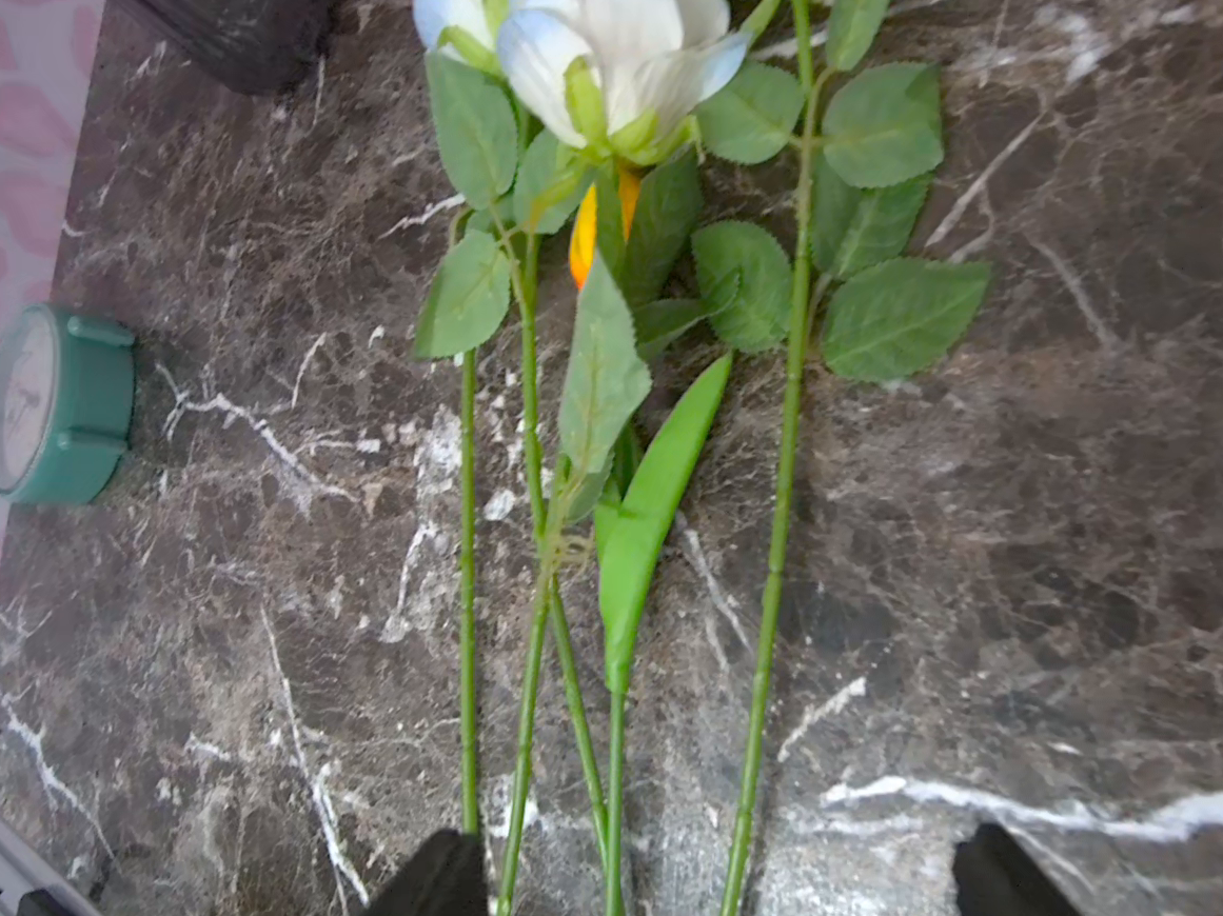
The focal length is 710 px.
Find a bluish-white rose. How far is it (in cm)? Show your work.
Pixel: (618, 46)
Edges: (509, 9), (722, 86)
Span in pixels = √((722 - 509)² + (86 - 9)²) = 226 px
True span ≈ 6.9 cm
Depth = focal length × true span / span in pixels = 710 × 6.9 / 226 = 21.7 cm
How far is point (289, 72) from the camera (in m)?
0.401
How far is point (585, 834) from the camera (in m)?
0.258
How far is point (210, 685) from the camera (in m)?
0.386
